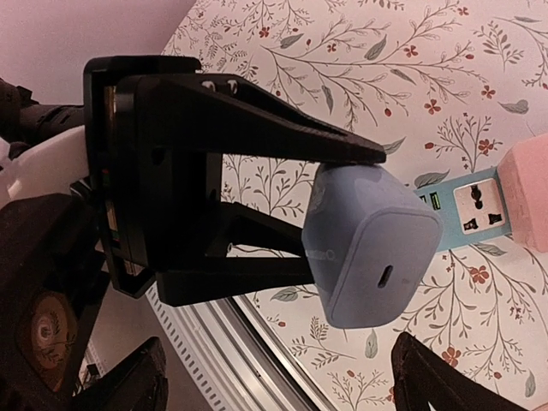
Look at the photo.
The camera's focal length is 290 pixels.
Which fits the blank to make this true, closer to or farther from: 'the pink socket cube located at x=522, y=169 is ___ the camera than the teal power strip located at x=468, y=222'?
closer to
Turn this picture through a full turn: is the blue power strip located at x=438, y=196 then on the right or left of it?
right
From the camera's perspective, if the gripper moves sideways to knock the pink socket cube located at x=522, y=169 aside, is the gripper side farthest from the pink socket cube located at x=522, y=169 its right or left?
left
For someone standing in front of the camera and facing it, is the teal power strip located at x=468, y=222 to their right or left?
left
